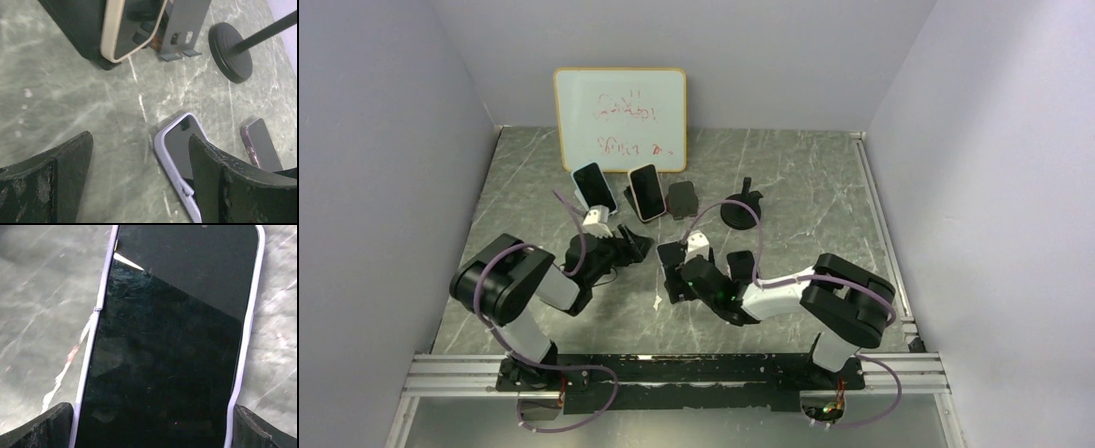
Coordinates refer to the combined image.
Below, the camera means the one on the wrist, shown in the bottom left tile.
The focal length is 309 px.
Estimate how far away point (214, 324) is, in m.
0.152
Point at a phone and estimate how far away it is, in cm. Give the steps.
Pixel: (164, 364)
Endpoints: (87, 345), (243, 372)
Apparent span = √((243 - 87)² + (372 - 345)²) = 158 px
Physical span ≈ 8.0 cm
Depth = focal length × physical span / apparent span = 309 × 8.0 / 158 = 15.6 cm
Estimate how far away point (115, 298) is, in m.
0.159
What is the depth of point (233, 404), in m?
0.149
